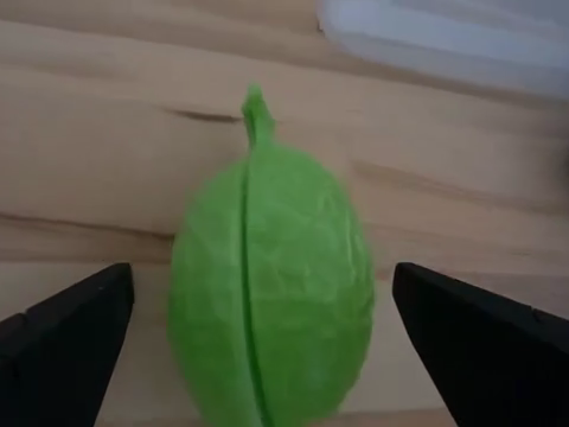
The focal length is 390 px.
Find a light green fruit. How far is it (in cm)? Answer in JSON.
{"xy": [270, 291], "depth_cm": 7.8}
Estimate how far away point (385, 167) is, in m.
0.134
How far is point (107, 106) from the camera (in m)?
0.116
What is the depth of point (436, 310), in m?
0.088
